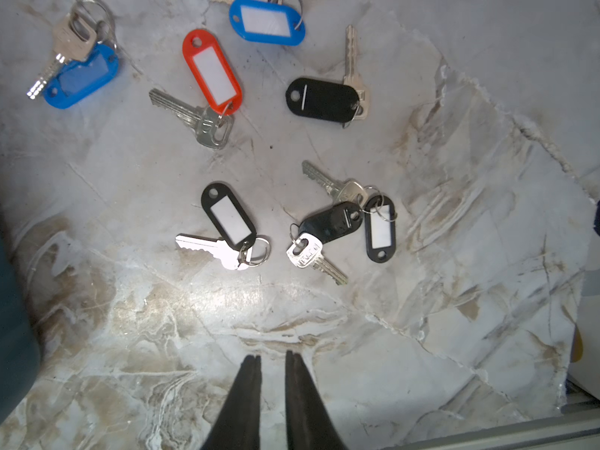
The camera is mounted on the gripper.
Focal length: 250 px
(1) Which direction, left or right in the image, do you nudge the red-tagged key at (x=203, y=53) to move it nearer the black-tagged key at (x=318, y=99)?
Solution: right
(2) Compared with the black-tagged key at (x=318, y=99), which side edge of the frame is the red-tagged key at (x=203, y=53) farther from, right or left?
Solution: right
